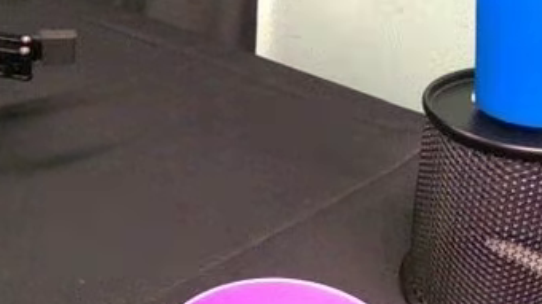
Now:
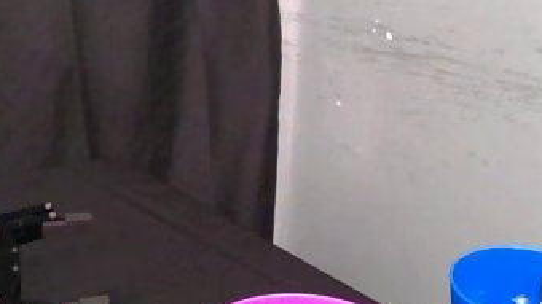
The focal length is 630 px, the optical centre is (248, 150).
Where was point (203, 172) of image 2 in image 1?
[178, 17]
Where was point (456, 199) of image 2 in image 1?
[447, 27]
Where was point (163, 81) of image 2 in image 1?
out of view
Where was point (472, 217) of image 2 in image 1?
[463, 44]
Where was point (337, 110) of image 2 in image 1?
out of view
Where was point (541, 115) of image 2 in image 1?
out of view
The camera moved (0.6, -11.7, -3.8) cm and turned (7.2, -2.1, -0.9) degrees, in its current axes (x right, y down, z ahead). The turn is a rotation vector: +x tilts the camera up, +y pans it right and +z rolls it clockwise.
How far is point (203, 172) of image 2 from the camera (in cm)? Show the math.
Same point in image 1: (178, 17)
Lens distortion: small
Corrected for the turn = (178, 17) rotated by (-7.2, 2.1, 0.9) degrees = (204, 97)
Shift in y = 97 - 172 = -75 px
Pixels from centre = 97 - 150 = -53 px
Depth = (focal length * move down - pixels from centre * move ahead) / shift = (630 * (-11.7) - (-53) * (-3.8)) / (-75) = (-7371 - 201.4) / (-75) = -7572.4 / (-75) = 101.0 cm
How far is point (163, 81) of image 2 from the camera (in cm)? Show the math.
Same point in image 1: out of view, so can't triangulate
Depth ≈ 93.6 cm
